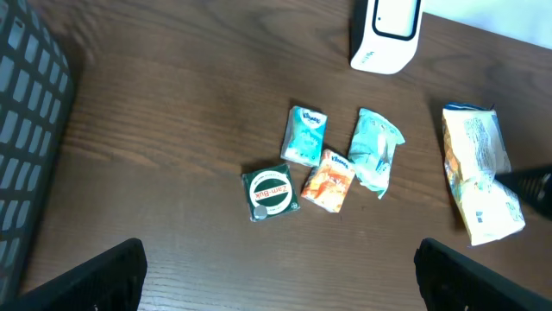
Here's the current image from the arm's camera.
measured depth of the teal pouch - 39 cm
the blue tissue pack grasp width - 5 cm
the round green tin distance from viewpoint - 36 cm
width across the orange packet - 5 cm
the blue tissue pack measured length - 8 cm
